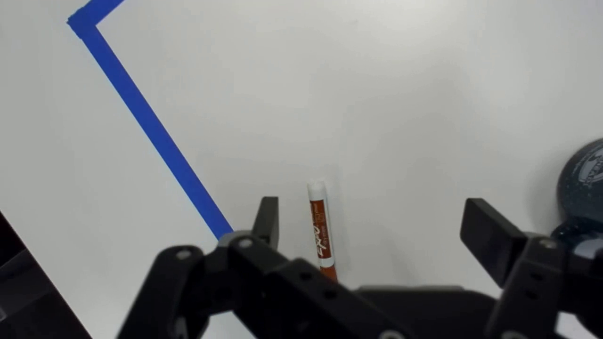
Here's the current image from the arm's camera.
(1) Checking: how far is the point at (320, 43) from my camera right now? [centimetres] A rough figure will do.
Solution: Roughly 34 centimetres
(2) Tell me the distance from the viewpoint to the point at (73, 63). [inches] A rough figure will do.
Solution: Roughly 15 inches
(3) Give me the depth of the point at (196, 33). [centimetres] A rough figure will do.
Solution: Roughly 36 centimetres
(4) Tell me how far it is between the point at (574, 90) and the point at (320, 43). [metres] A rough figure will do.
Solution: Roughly 0.24 metres
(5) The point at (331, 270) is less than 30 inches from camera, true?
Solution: Yes
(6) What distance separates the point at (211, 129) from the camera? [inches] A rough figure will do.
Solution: Roughly 15 inches
